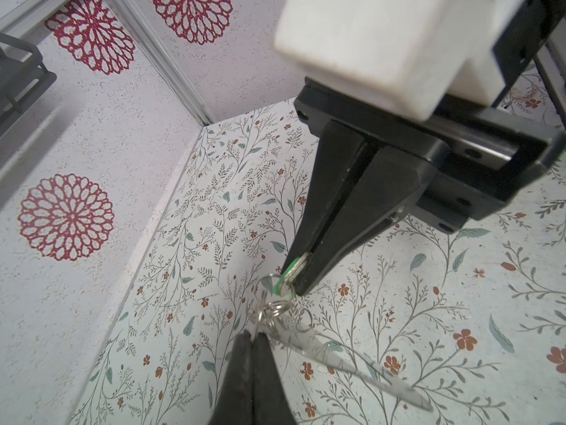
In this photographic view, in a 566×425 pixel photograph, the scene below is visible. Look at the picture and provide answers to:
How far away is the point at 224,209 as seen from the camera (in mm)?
509

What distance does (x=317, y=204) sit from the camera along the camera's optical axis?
11.6 cm

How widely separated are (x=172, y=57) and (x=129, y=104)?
0.187 metres

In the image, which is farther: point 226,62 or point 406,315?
point 226,62

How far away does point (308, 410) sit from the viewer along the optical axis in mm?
281

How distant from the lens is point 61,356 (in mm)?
419

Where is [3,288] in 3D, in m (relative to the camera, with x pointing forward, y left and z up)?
(0.349, 0.484, -0.125)

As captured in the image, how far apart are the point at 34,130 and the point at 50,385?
1.515ft

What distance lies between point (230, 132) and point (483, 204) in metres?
0.626

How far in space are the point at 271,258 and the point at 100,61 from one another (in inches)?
23.03

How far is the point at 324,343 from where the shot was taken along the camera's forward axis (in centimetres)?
31.0

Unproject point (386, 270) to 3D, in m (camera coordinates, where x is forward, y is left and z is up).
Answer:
(0.327, -0.129, -0.070)

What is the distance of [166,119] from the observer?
666 mm

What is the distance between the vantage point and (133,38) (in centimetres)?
57.8

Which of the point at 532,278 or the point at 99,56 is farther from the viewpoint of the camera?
the point at 99,56

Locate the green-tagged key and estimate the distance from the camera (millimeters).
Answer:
(289,276), 121 millimeters

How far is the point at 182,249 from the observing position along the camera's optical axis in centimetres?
50.3

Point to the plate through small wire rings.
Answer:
(271, 307)

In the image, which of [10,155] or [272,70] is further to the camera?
[272,70]
